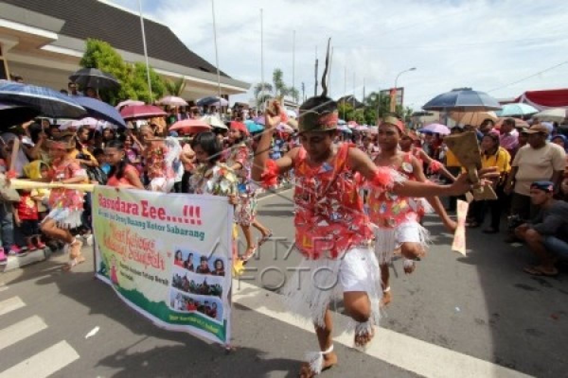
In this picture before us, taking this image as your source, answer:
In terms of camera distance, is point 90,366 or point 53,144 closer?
point 90,366

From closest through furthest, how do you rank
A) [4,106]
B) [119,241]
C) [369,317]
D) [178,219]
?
[369,317]
[178,219]
[119,241]
[4,106]

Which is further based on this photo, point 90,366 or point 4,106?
point 4,106

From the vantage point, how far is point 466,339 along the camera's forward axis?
303cm

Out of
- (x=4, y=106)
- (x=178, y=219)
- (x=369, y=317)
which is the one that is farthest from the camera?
(x=4, y=106)

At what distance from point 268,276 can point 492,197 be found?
3.12m

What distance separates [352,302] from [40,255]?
501 cm

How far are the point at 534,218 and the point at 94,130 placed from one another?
928cm

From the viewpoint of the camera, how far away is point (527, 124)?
10.1m

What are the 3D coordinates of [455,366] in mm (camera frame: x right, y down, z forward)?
(1277, 1327, 2656)

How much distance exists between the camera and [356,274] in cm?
239

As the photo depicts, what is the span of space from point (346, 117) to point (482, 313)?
39596 mm

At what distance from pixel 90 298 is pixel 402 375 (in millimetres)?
3249

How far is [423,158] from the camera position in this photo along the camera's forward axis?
4.59 m

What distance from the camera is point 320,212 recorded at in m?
2.49

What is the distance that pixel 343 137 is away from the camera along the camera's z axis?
17375mm

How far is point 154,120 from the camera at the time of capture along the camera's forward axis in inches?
390

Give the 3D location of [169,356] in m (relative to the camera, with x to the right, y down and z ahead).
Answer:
(-0.92, 1.34, 2.84)

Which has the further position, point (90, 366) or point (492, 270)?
point (492, 270)

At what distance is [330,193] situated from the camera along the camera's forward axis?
2.45 metres

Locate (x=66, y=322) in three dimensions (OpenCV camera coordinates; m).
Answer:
(-2.09, 1.29, 3.41)

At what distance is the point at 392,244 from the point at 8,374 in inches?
136

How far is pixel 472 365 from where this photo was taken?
267 centimetres
